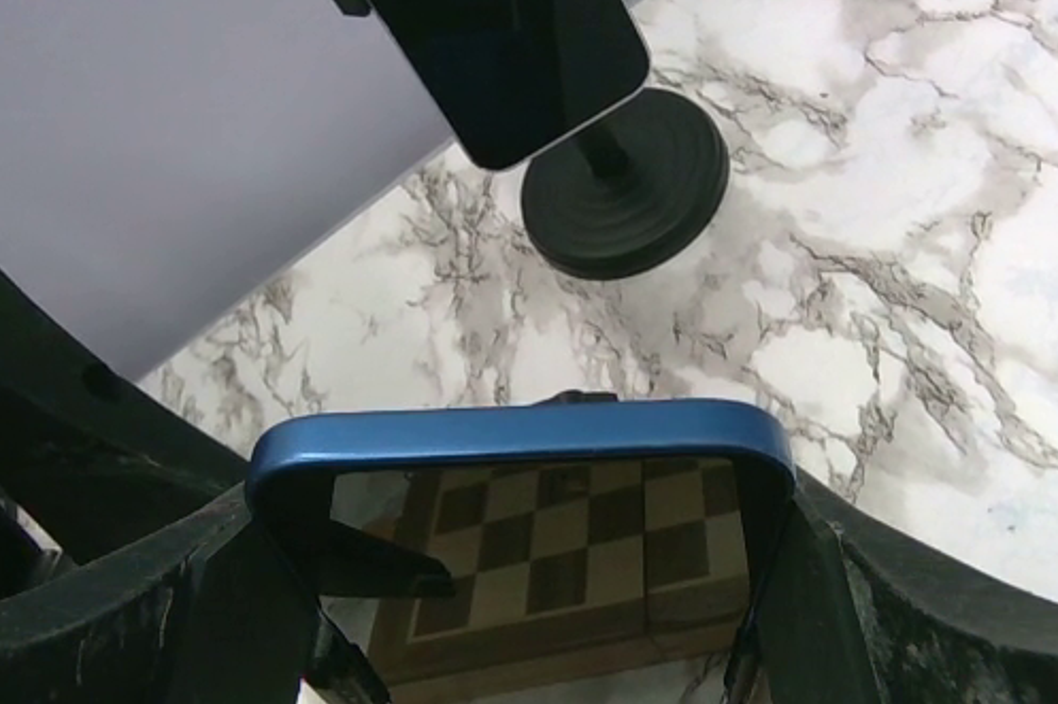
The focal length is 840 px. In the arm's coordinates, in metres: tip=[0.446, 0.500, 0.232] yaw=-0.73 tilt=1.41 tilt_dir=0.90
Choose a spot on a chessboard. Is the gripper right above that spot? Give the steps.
Chessboard: pixel (592, 568)
Where the gripper would land: (775, 662)
Error right in the image ≈ 0.015 m (measured parallel to the ground, though from here the point appears left of the landing spot)
Error up in the image ≈ -0.024 m (measured parallel to the ground, though from here the point appears above the landing spot)
Image right, in the arm's axes = (cos(yaw), sin(yaw)) = (cos(-0.73), sin(-0.73)) = (0.745, -0.667)
Image up, in the arm's axes = (-sin(yaw), cos(yaw)) = (0.667, 0.745)
Move = error right × image right + error up × image up = 0.015 × (0.745, -0.667) + (-0.024) × (0.667, 0.745) = (-0.005, -0.028) m
Goal = tip + move = (0.446, 0.500) + (-0.005, -0.028) = (0.441, 0.472) m
Length of the move = √((-0.005)² + (-0.028)²) = 0.028 m
Lined up (within 0.02 m)? 0.028 ≥ 0.02, so no
